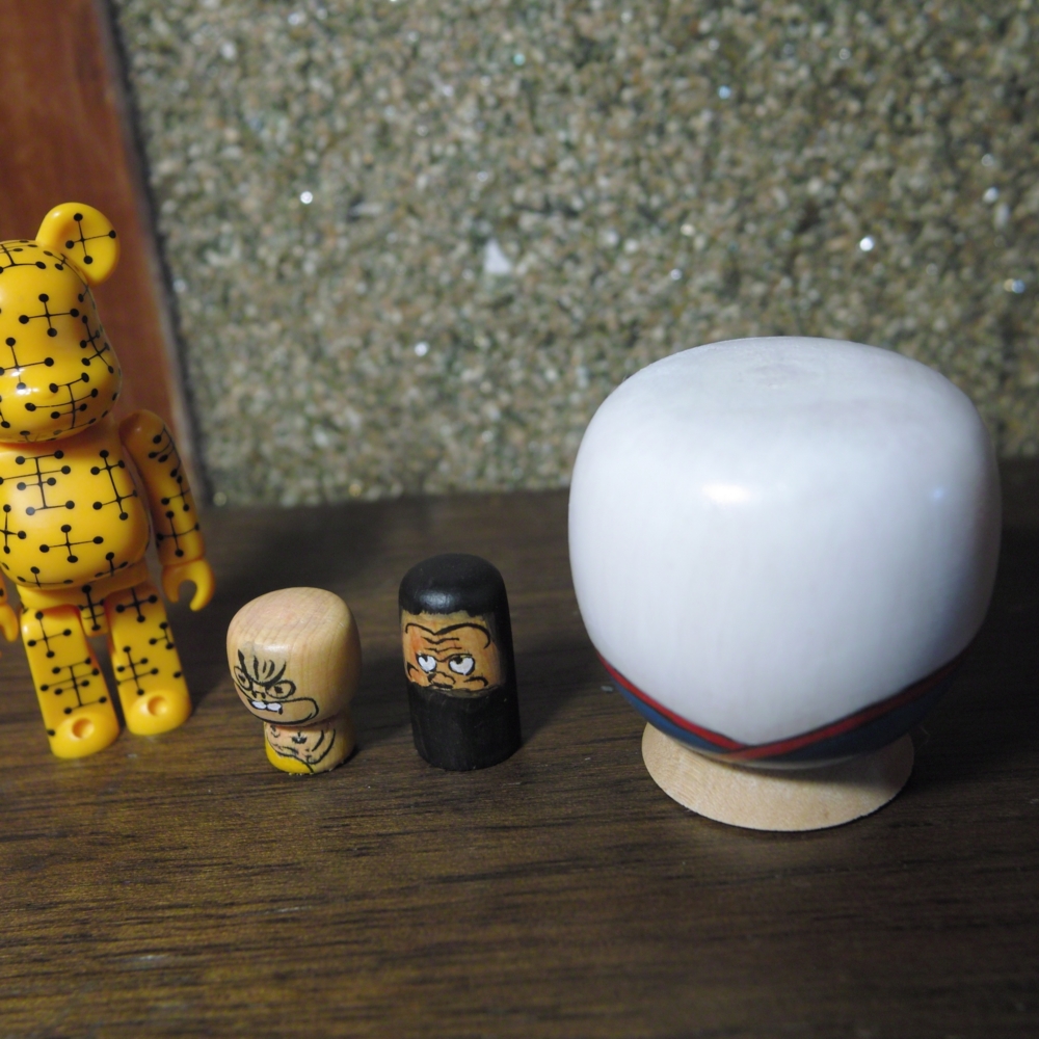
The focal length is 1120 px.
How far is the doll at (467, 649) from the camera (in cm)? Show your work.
Edge pixels: (446, 553), (471, 769)
Physical size: about 2.8 cm
Apparent size = sqrt((471 - 446)^2 + (769 - 553)^2) = 217 px
Depth = focal length * physical size / apparent size = 1120 * 2.8 / 217 = 14.5 cm
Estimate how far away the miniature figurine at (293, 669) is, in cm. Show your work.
Edge pixels: (293, 587), (293, 773)
Physical size: about 2.4 cm
Apparent size = 773 - 587 = 186 px
Depth = focal length * physical size / apparent size = 1120 * 2.4 / 186 = 14.5 cm
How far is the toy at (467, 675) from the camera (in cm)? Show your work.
Edge pixels: (447, 554), (471, 770)
Physical size: about 2.8 cm
Apparent size = sqrt((471 - 447)^2 + (770 - 554)^2) = 217 px
Depth = focal length * physical size / apparent size = 1120 * 2.8 / 217 = 14.5 cm
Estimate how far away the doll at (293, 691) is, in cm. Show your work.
Edge pixels: (293, 587), (293, 773)
Physical size: about 2.4 cm
Apparent size = 773 - 587 = 186 px
Depth = focal length * physical size / apparent size = 1120 * 2.4 / 186 = 14.5 cm
